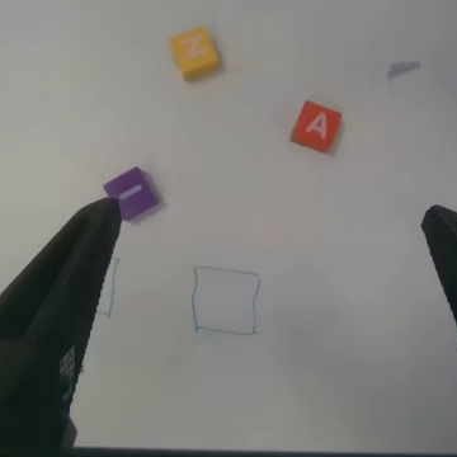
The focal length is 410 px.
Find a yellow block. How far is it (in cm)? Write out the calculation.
Pixel: (193, 52)
Edge pixels: (187, 30), (203, 75)
Apparent span = sqrt((203 - 187)**2 + (75 - 30)**2) = 48 px
True span ~ 3.5 cm
Distance = focal length * true span / apparent span = 410 * 3.5 / 48 = 29.9 cm
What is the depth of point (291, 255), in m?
0.323
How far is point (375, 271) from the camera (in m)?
0.326
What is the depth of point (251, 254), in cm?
32.2
